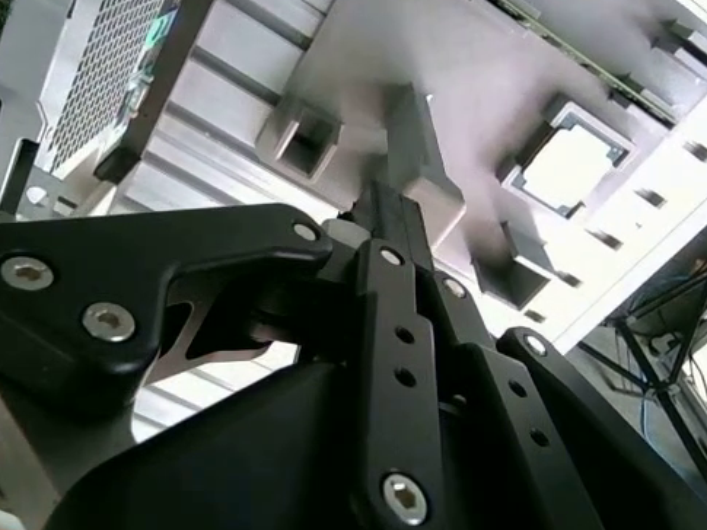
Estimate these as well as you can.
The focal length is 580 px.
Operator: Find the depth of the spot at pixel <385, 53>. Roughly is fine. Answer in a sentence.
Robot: The spot at pixel <385, 53> appears at a camera distance of 34 cm.
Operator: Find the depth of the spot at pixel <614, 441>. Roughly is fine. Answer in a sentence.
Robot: The spot at pixel <614, 441> appears at a camera distance of 10 cm.
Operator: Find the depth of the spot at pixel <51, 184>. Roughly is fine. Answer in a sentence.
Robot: The spot at pixel <51, 184> appears at a camera distance of 22 cm.
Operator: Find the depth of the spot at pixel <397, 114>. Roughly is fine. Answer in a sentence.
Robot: The spot at pixel <397, 114> appears at a camera distance of 35 cm.
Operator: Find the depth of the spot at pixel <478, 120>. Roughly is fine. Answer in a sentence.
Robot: The spot at pixel <478, 120> appears at a camera distance of 36 cm.
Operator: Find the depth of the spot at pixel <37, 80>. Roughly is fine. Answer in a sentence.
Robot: The spot at pixel <37, 80> appears at a camera distance of 19 cm.
